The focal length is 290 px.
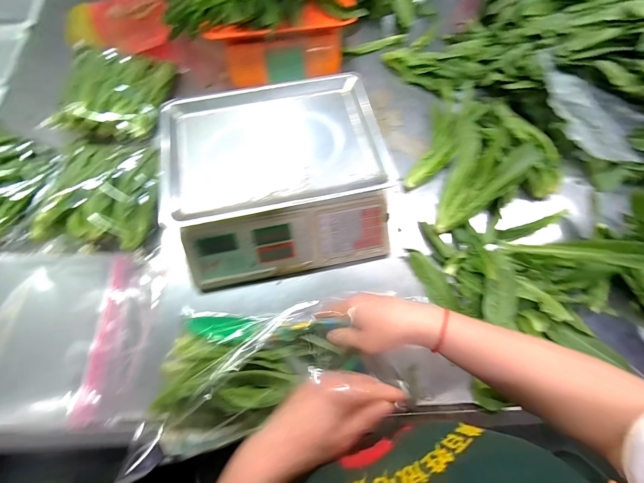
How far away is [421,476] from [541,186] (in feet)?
1.783

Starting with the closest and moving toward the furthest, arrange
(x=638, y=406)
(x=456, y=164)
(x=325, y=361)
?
(x=638, y=406)
(x=325, y=361)
(x=456, y=164)

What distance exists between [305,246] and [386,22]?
25.28 inches

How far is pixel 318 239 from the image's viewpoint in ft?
1.540

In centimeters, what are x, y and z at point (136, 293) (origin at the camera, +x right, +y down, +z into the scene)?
(-30.2, 8.4, 47.8)

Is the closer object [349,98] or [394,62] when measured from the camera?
[349,98]

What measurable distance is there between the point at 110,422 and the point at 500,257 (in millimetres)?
624

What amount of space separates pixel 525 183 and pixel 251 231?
510mm

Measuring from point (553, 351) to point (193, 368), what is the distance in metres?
0.387

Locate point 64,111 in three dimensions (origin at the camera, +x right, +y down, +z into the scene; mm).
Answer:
(-471, -238, 538)

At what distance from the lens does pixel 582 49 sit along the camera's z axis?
1.757 feet

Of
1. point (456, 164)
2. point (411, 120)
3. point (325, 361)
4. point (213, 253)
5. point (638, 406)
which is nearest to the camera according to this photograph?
point (638, 406)

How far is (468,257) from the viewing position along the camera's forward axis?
0.486 metres

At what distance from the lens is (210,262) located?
0.453m

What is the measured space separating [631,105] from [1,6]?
5.067ft

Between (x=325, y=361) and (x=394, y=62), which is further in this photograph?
(x=394, y=62)

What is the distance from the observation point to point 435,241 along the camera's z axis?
0.513m

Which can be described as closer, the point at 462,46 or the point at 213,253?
the point at 213,253

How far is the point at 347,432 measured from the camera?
25.0 cm

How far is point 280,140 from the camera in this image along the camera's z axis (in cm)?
49.6

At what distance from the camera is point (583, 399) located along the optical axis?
0.814 ft

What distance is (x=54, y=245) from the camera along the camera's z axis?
0.501 m

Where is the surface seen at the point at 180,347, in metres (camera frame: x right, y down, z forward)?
(-0.183, 0.137, 0.379)
